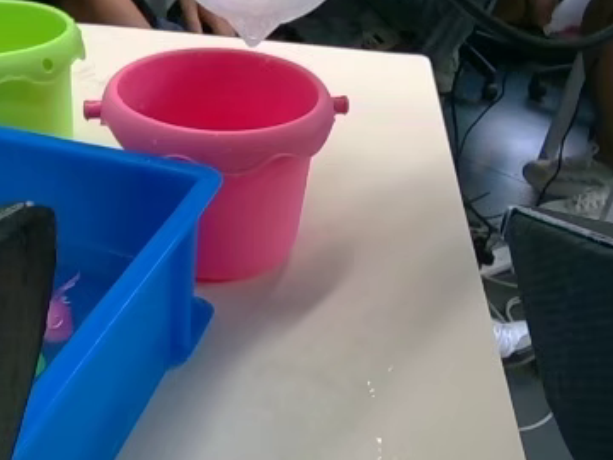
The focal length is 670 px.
- How much distance lies between the spot at pixel 545,350 and the spot at pixel 254,215, point to point? Report lengths in millimeters. Roughly is fine.
- 230 mm
- From where this photo was taken, how far away is the spot at pixel 254,215? Report lengths in millimeters. Roughly is fine.
- 312 mm
- Judging from the image, how far is the spot at pixel 206,67 from the spot at pixel 428,67? Report lengths in millimeters. Roughly is fine.
- 306 mm
